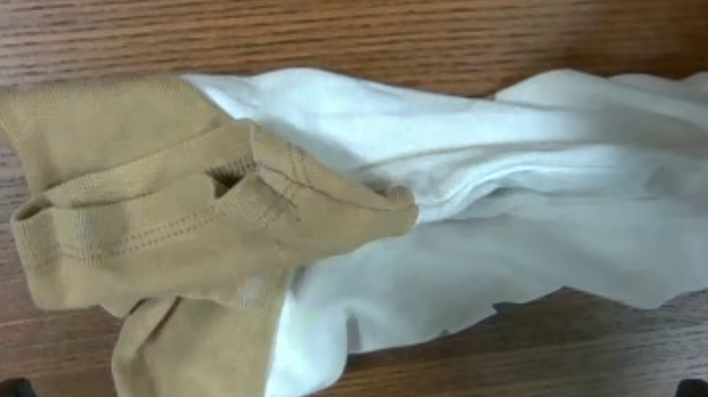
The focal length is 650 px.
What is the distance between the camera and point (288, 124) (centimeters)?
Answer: I'd say 19.0 centimeters.
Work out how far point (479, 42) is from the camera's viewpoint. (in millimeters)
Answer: It's roughly 207 millimeters from the lens.
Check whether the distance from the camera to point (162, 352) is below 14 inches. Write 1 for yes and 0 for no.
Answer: 1
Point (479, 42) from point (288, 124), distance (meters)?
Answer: About 0.068 meters.
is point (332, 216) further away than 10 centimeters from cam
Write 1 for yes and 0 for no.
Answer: 1
